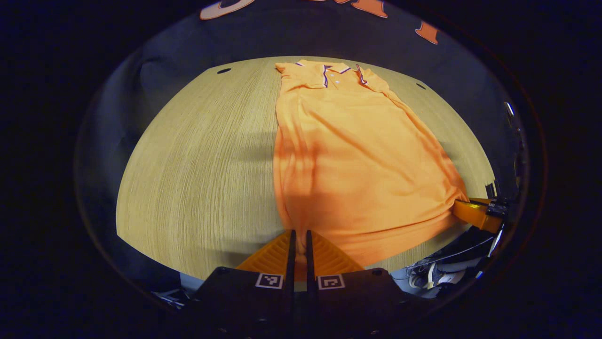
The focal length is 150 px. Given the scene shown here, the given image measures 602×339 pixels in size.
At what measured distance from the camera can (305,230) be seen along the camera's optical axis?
0.147 metres

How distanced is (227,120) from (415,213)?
1.094 ft

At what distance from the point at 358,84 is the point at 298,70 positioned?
16.5cm

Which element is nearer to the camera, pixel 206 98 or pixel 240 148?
pixel 240 148

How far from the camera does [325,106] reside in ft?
0.783

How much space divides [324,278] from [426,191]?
0.199m

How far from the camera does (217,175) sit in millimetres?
180

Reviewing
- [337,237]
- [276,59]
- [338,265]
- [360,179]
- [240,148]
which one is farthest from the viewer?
[276,59]

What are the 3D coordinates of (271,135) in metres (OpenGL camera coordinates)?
(-0.043, 0.061, -0.213)

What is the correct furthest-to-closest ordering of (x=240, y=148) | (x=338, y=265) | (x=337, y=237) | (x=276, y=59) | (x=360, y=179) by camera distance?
(x=276, y=59), (x=240, y=148), (x=360, y=179), (x=337, y=237), (x=338, y=265)

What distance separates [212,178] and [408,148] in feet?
0.994

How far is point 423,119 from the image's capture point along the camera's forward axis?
0.817ft

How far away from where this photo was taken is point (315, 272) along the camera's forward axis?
0.079 metres

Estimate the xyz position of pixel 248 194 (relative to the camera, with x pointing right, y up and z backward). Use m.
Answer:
(-0.063, -0.030, -0.170)

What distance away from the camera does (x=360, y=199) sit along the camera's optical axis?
160 mm

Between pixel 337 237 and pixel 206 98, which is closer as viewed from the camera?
pixel 337 237

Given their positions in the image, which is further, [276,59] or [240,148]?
[276,59]

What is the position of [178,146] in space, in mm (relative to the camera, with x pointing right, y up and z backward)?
(-222, 54, -205)

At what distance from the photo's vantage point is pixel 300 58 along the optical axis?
0.431 m

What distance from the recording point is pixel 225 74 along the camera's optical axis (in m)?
0.360

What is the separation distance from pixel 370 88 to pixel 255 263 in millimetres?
426

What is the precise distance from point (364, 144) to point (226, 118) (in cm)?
23.7

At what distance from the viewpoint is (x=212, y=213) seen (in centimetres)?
15.6
